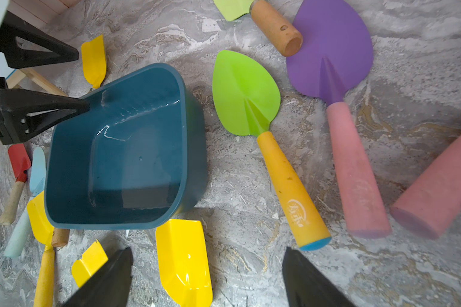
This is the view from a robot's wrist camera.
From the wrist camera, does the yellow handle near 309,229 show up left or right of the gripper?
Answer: right
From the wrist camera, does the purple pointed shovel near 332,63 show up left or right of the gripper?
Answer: right
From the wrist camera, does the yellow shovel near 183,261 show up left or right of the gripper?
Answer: left
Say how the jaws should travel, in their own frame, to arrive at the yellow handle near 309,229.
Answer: right by 7.7 centimetres / down by 3.6 centimetres / forward by 5.0 centimetres
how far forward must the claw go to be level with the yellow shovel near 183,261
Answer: approx. 9.0 centimetres
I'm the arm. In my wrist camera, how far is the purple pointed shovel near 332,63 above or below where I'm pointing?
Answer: up by 6.7 centimetres
